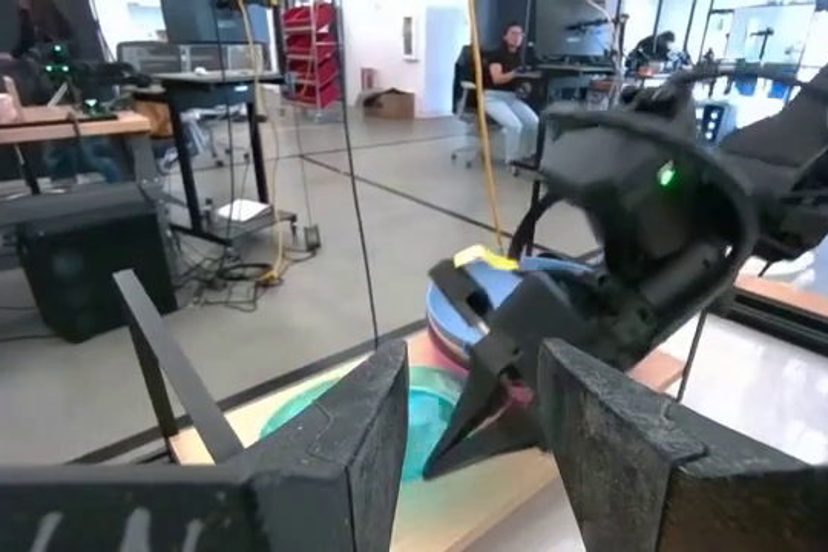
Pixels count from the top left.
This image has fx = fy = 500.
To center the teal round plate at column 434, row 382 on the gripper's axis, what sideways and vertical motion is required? 0.8 cm left, 15.7 cm down
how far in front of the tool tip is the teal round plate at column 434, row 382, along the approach 25.0 cm
